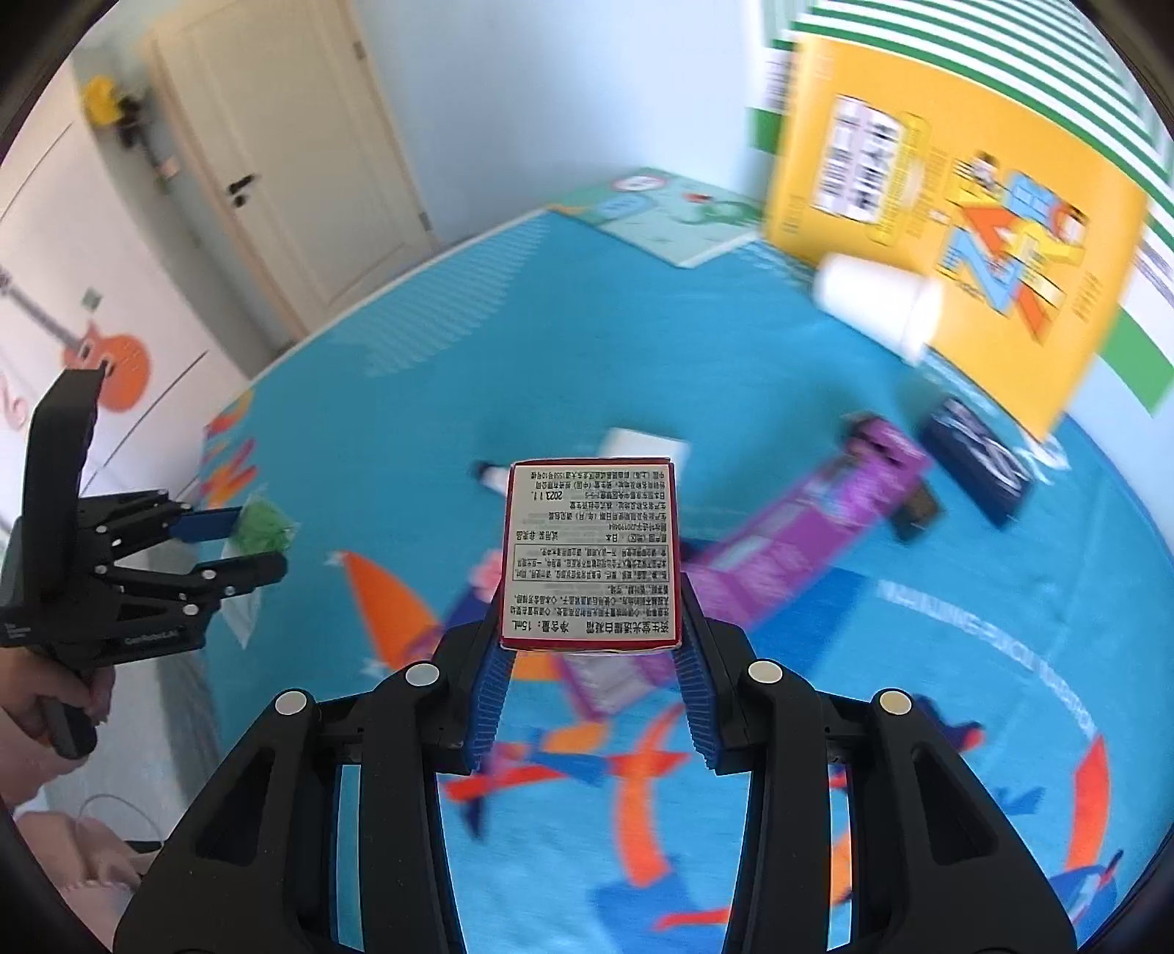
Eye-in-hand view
**Does the white paper cup at (894,306) appear to the left or to the right of the small red-edged white box at (588,555) in the frame?**
Right

**The location of the small red-edged white box at (588,555): how do I move the yellow book at (902,164) there, using the camera's left/right, up/down and forward/back?**
Left 25cm, down 27cm, back 13cm

**If the purple pack at (748,574) marks the destination, how far should the white paper cup at (894,306) travel left/right, up/down and forward/back as the camera sees it?**
Left 14cm, down 17cm, back 5cm

